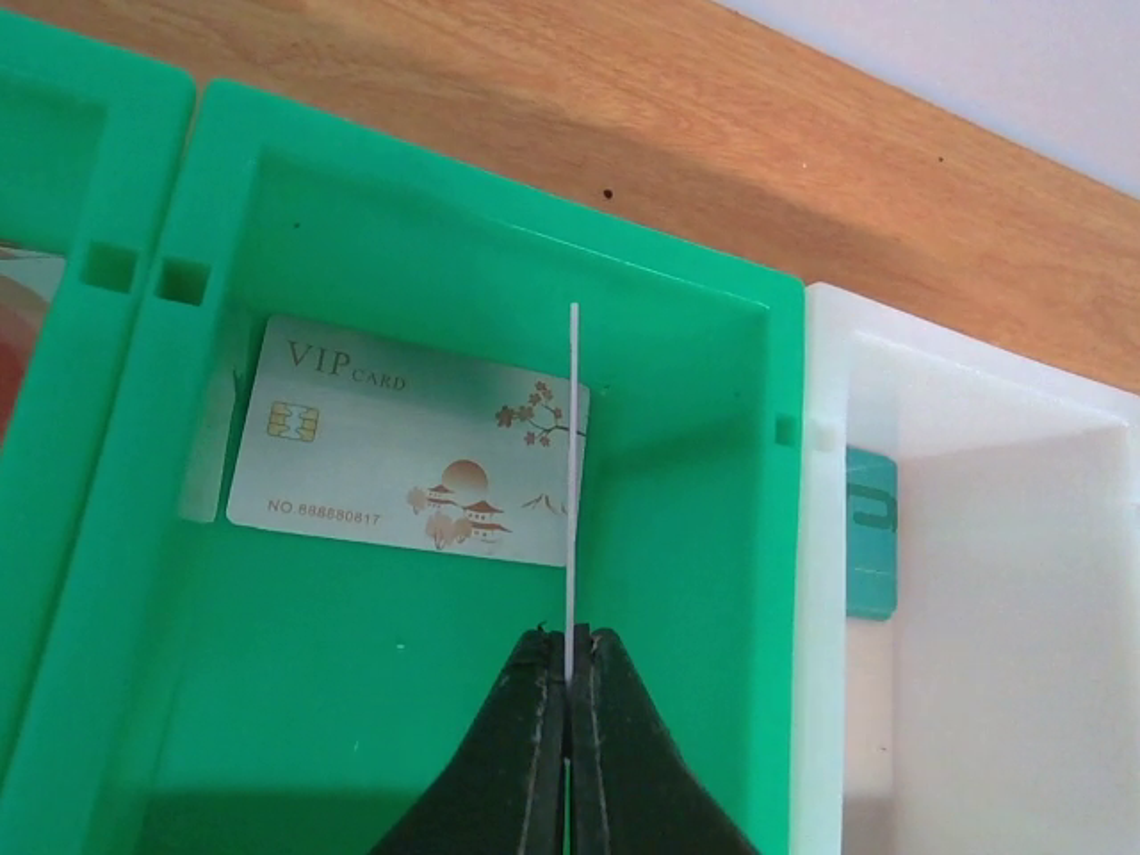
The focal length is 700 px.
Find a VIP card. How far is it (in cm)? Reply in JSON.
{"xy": [392, 446], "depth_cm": 18.2}
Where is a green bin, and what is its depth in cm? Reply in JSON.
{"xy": [446, 196], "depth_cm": 12.1}
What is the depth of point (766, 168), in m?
0.260
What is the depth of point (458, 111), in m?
0.214
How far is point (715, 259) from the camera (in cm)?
14.2
